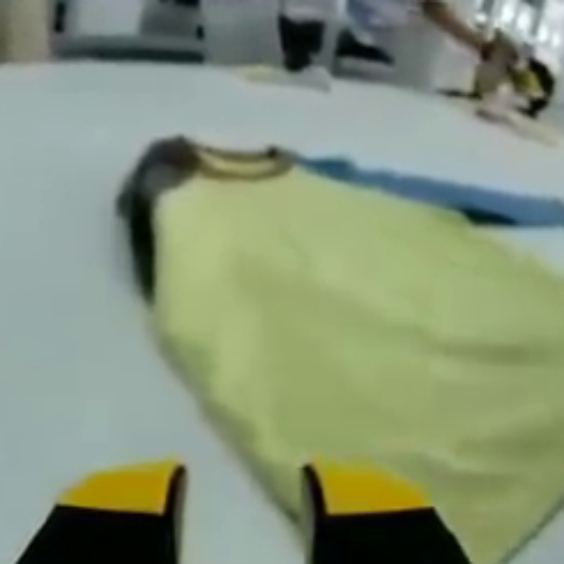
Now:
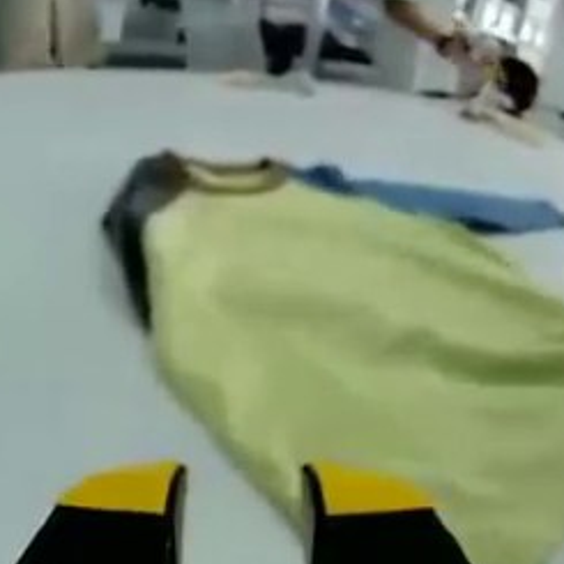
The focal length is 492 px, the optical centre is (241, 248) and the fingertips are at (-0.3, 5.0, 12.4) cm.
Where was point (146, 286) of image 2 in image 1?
[152, 265]
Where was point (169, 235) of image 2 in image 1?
[177, 218]
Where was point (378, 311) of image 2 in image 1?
[381, 299]
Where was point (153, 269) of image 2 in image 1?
[160, 249]
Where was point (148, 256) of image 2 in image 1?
[156, 237]
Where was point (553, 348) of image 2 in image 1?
[555, 340]
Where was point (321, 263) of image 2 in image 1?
[325, 249]
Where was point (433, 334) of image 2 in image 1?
[436, 321]
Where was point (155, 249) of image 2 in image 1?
[163, 231]
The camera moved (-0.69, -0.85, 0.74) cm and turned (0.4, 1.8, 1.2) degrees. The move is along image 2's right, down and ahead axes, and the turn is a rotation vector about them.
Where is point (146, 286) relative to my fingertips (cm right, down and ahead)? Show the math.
Same point in image 1: (152, 265)
Lens distortion: small
Without the rotation = (152, 265) rotated by (-0.4, -1.8, -1.2) degrees = (136, 271)
Shift in y = 271 − 286 = -15 px
Pixels from centre = 271 − 248 = 23 px
Depth = (focal length × move down − pixels from centre × move ahead) ÷ shift = (492 × (-0.85) − 23 × 0.74) ÷ (-15) = (-418.2 − 17.02) ÷ (-15) = -435.22 ÷ (-15) = 29.0 cm
Right of the camera = (x − centre x) × depth ÷ focal length = (146 − 241) × 29.0 ÷ 492 = -5.6 cm
Down from the camera = (y − centre y) × depth ÷ focal length = (286 − 248) × 29.0 ÷ 492 = 2.2 cm
Offset = (right, down, depth) − fingertips = (-5.6, 2.2, 29.0) − (-0.3, 5.0, 12.4) = (-5.3, -2.8, 16.6) cm
If I closed now, would that point be between the fingertips? no
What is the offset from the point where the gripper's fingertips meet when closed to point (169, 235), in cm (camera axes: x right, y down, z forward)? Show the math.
Same point in image 1: (177, 218)
Lens distortion: too large to triangulate
Estimated depth ≈ 35.0 cm
Right of the camera = (x − centre x) × depth ÷ focal length = (169 − 241) × 35.0 ÷ 492 = -5.1 cm
Down from the camera = (y − centre y) × depth ÷ focal length = (235 − 248) × 35.0 ÷ 492 = -0.9 cm
Offset = (right, down, depth) − fingertips = (-5.1, -0.9, 35.0) − (-0.3, 5.0, 12.4) = (-4.8, -5.9, 22.6) cm
If I closed now, would that point be between the fingertips? no
